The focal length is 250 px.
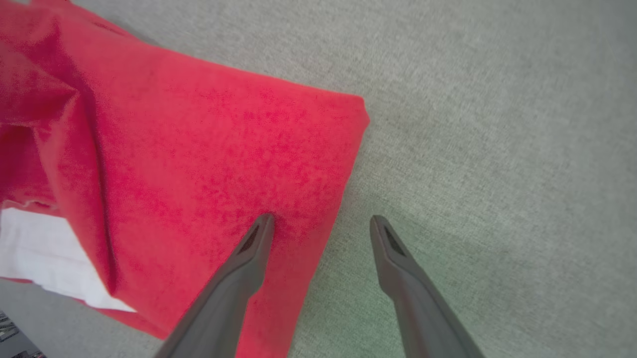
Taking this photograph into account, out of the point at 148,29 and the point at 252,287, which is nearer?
the point at 252,287

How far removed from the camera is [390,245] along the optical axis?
87 millimetres

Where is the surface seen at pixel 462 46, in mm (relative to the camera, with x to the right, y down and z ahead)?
(84, -78, 140)

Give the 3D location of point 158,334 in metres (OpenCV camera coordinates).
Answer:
(-0.080, 0.078, 0.121)

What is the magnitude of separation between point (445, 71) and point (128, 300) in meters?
0.21

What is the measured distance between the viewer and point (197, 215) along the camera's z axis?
123 mm

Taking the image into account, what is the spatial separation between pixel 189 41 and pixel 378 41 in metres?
0.11

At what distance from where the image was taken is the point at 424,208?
0.13 m

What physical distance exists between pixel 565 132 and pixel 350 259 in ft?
0.45

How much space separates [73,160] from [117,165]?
18 mm

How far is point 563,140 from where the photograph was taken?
12.9 cm

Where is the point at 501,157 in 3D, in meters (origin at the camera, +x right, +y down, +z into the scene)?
(0.097, -0.011, 0.128)

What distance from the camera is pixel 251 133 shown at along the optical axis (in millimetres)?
117

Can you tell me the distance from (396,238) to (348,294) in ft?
0.17

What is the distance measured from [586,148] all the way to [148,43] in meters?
0.26

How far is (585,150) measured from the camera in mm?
128

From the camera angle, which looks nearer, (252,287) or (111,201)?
(252,287)

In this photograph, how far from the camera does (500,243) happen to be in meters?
0.12

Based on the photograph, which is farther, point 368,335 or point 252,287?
point 368,335

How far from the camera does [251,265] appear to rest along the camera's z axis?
8.0 cm

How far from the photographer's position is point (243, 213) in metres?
0.12
